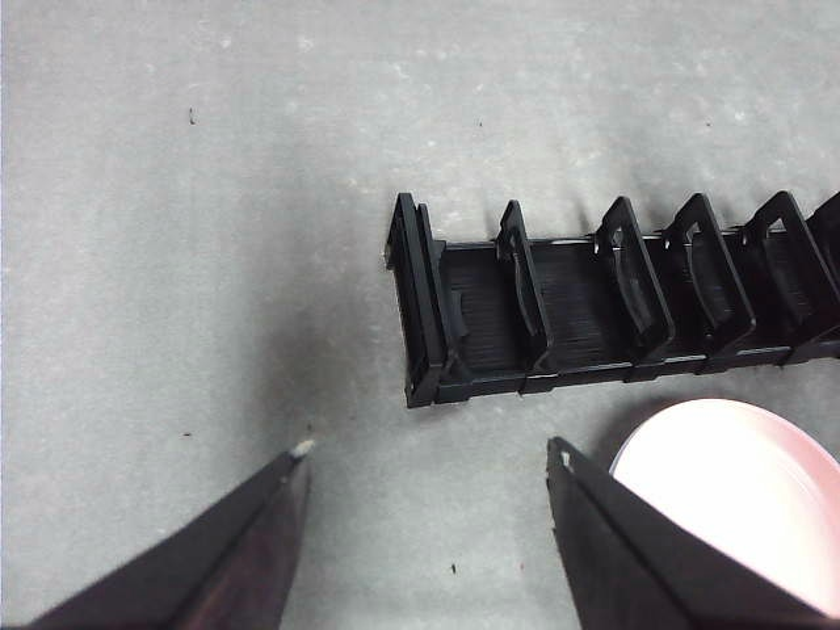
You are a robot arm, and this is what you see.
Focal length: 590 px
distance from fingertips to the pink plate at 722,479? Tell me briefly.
Roughly 0.370m.
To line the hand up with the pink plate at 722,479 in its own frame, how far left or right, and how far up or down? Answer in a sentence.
Shift 0.204m to the right and 0.184m down.
